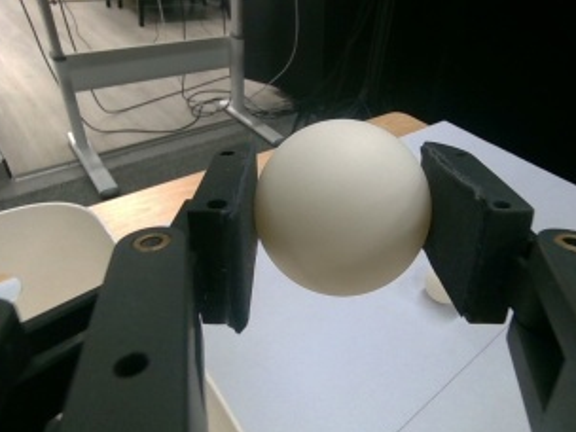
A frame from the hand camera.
Depth of the white ball at (343, 207) from the viewer? (Unit: centimetres)

9.7cm

which is nearer, point (31, 251) or point (480, 412)

point (31, 251)

Could you check if point (36, 396) is closer to the camera than 5cm?

no

Estimate the distance between the camera and point (256, 76). (Unit: centimetres)

224.5cm

I'm trying to figure out how much farther back point (146, 57) is than point (387, 252). Any idea? (Unit: centimetres)

169.9cm

Less than 10cm from the camera: is that where point (474, 410) is?

no

